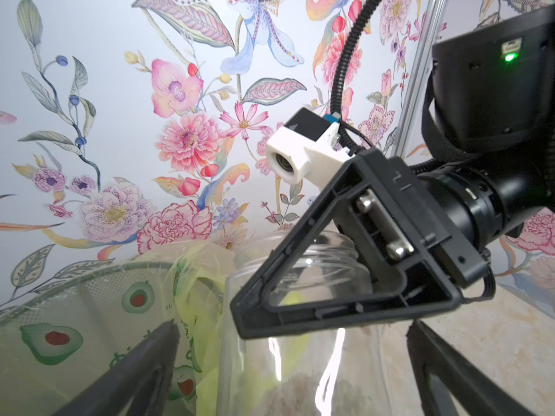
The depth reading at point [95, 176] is 42 cm.
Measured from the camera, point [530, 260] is 58 cm away.
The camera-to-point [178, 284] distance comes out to 27 cm.
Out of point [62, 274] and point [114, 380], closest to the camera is point [114, 380].
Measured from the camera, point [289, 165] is 17 cm away.
